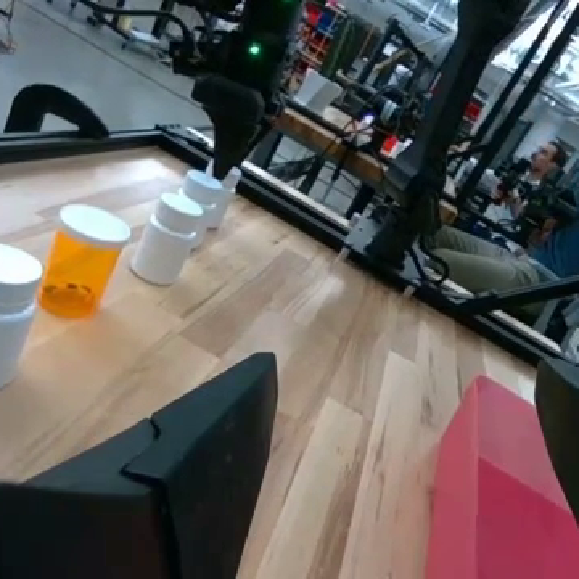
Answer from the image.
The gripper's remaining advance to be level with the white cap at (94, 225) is 9.3 in.
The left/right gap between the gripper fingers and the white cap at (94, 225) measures 7.5 in to the left.
